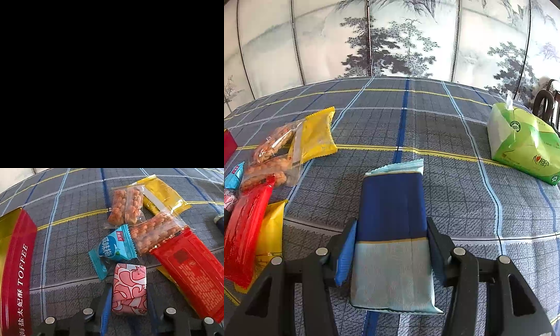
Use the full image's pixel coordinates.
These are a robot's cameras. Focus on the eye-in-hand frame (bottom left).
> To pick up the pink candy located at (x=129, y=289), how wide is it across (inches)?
Approximately 1.2 inches
